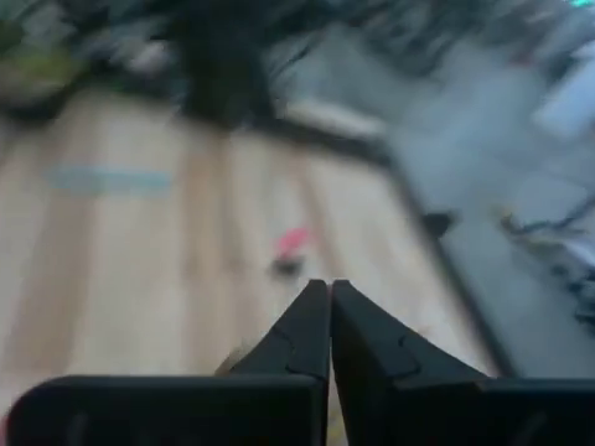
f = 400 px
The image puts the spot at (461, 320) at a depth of 0.6 m.
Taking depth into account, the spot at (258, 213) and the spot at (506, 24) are 5.1 m apart.
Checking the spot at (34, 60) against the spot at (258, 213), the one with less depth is the spot at (34, 60).
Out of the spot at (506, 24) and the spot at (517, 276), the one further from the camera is the spot at (506, 24).
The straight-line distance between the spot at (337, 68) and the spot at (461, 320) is 3.6 m.
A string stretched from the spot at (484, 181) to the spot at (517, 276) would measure 1.2 m.
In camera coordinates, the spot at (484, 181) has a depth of 3.6 m.
